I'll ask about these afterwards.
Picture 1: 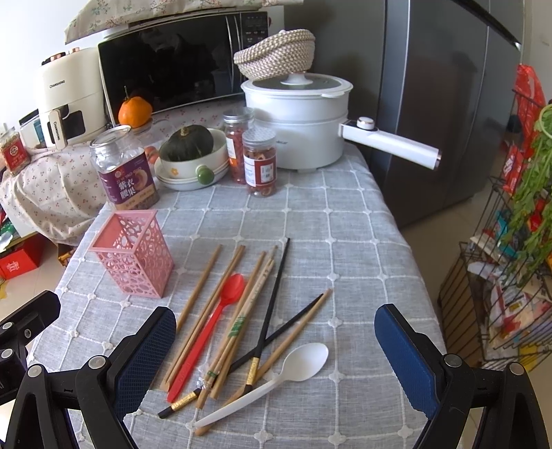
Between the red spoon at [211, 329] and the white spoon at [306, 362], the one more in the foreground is the white spoon.
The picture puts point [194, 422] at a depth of 199 millimetres.
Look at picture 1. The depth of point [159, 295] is 314 millimetres.
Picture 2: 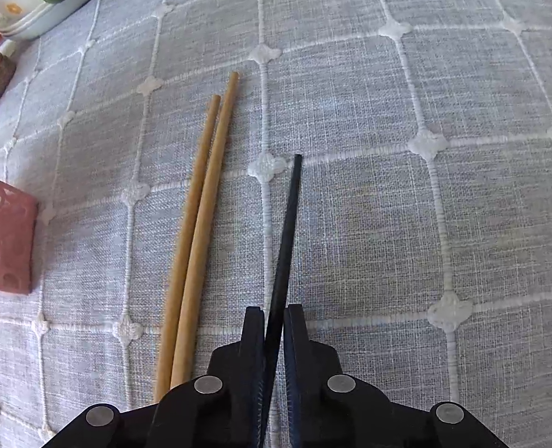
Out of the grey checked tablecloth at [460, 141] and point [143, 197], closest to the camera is the grey checked tablecloth at [460, 141].
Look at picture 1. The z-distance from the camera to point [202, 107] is 656 millimetres.
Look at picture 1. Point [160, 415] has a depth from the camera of 197 millimetres.
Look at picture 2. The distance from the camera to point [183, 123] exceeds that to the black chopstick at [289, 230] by 39 millimetres.
